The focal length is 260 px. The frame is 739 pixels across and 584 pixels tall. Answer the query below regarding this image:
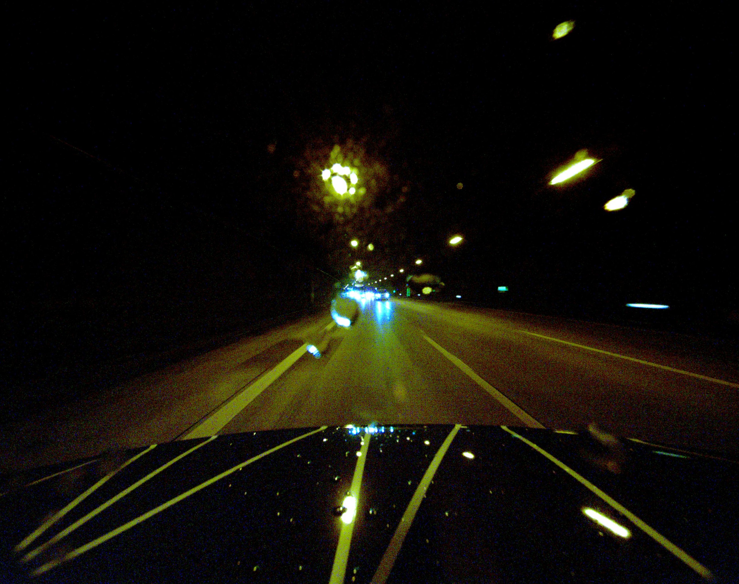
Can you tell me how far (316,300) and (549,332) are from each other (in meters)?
22.3

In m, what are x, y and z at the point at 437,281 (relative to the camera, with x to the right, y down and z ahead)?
(9.92, -1.99, 38.89)

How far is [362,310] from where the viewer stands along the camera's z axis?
22.5 m

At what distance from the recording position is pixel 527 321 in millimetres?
12326

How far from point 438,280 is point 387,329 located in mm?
28705

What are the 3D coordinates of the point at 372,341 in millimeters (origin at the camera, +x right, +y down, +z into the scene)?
(57, 1557, 8649)

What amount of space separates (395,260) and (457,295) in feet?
27.5

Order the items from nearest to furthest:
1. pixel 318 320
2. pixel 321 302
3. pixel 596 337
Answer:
pixel 596 337 → pixel 318 320 → pixel 321 302

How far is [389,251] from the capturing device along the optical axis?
27.0m

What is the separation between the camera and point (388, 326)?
39.1ft

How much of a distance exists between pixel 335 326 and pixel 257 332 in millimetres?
3529

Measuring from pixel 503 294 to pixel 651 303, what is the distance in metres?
10.7

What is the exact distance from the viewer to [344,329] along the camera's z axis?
11561 millimetres

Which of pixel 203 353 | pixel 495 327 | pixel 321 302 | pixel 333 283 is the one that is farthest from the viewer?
pixel 333 283

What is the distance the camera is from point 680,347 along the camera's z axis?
656 cm

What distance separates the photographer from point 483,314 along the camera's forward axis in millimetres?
16017

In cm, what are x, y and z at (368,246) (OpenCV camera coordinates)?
(-26, -446, 2385)

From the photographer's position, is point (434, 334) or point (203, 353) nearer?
point (203, 353)

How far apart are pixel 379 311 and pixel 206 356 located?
14.2m

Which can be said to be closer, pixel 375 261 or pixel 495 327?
pixel 495 327

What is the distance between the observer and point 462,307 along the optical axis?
22062 mm

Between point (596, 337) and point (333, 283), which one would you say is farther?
point (333, 283)

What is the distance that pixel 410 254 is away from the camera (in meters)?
28.1
